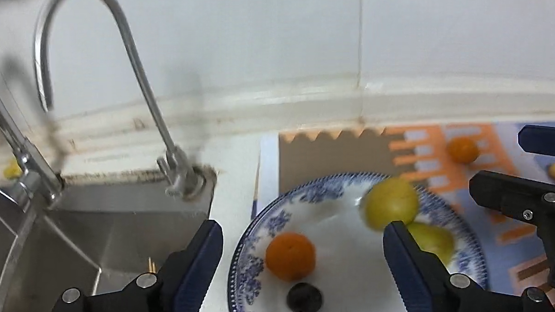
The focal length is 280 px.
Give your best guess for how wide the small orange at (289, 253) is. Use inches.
approx. 1.5 inches
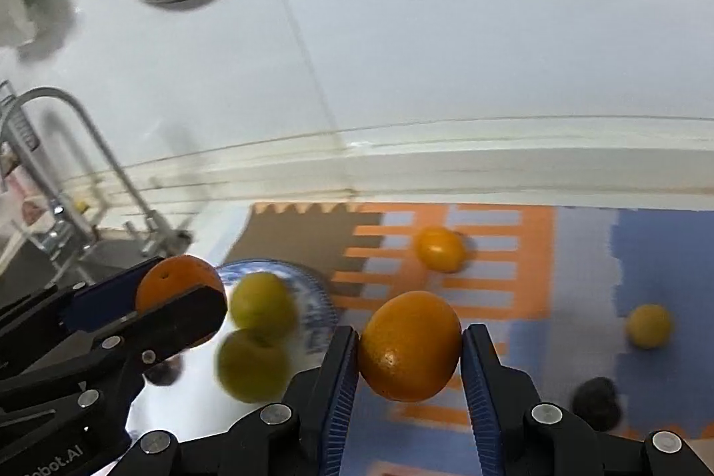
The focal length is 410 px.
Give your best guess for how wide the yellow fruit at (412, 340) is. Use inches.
approx. 1.1 inches
